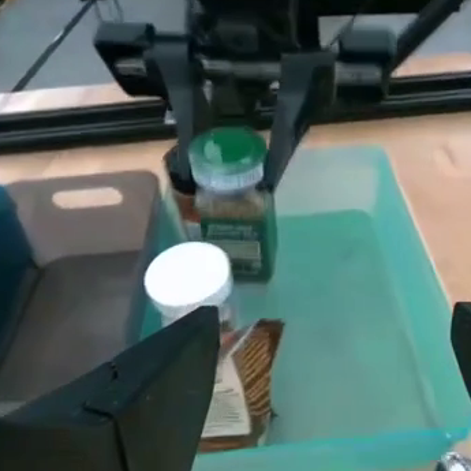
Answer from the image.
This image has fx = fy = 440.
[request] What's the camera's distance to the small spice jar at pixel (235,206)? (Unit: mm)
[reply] 242
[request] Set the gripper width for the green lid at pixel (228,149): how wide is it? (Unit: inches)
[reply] 1.5
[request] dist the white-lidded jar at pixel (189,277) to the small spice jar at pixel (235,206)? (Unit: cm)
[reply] 4.6
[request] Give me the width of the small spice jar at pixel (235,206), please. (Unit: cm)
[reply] 4.2
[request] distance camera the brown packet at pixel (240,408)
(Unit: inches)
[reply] 8.3
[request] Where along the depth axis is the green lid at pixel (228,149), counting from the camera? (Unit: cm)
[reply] 23.5
